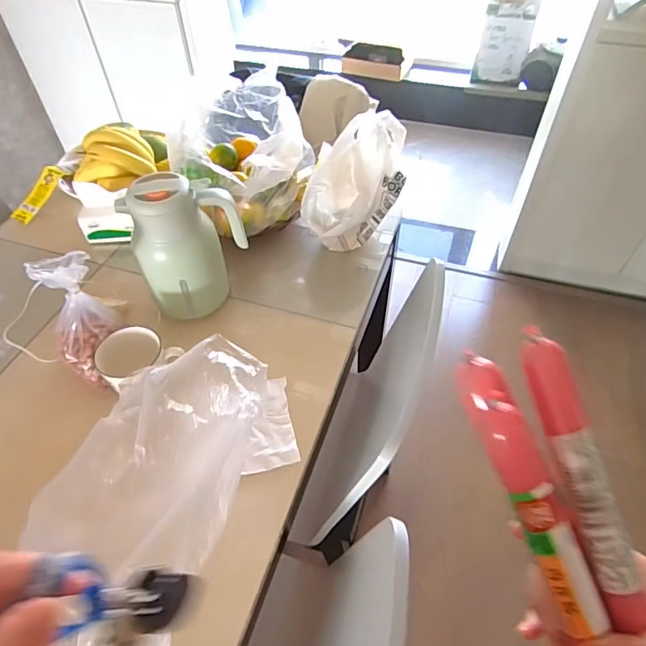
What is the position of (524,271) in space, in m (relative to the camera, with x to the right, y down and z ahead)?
(0.837, -0.214, 1.922)

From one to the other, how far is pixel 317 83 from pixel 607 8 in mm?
833

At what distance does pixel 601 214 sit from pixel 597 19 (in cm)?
66.8

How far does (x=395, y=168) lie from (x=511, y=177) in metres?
2.08

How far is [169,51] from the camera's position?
167.7 centimetres

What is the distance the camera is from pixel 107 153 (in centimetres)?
93.5

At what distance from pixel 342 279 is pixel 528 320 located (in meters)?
1.21

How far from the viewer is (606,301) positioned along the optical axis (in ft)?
5.93

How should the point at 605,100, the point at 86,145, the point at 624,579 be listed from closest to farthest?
the point at 624,579, the point at 86,145, the point at 605,100

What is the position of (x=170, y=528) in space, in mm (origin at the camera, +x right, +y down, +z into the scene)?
(-154, 207, 466)

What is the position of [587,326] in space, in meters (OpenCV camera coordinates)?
(1.001, 0.014, 1.750)

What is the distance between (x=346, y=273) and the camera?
947 mm

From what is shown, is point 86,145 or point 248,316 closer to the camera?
point 248,316

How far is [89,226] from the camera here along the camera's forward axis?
0.93m

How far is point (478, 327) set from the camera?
77.23 inches

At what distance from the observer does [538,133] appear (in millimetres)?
1771

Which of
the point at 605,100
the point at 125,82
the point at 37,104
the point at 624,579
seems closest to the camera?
the point at 624,579

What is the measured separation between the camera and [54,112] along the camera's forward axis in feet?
6.85

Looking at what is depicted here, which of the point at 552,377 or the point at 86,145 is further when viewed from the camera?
the point at 86,145

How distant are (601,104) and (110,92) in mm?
1818

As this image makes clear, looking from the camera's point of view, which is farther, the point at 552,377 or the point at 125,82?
the point at 125,82

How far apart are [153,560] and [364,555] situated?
25.2 cm

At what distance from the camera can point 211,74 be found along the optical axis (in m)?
1.81
